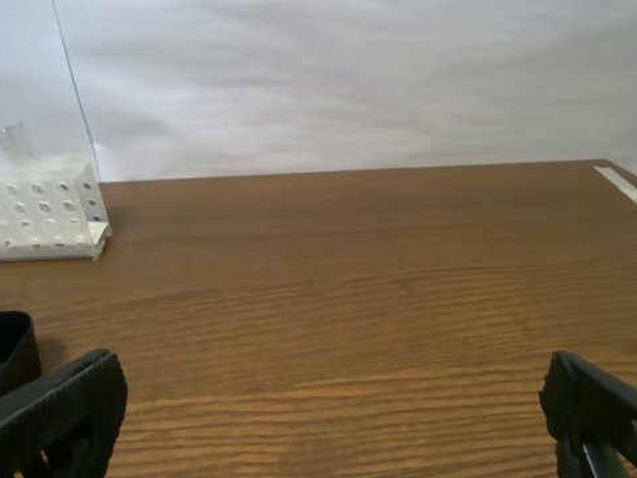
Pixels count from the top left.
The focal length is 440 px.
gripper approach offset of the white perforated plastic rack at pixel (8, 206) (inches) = 11.7
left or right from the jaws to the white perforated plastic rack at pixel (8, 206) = left
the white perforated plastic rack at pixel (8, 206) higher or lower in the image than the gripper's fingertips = higher
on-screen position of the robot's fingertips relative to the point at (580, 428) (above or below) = above
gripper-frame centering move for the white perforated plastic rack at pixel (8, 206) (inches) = left 12.3, then down 3.5
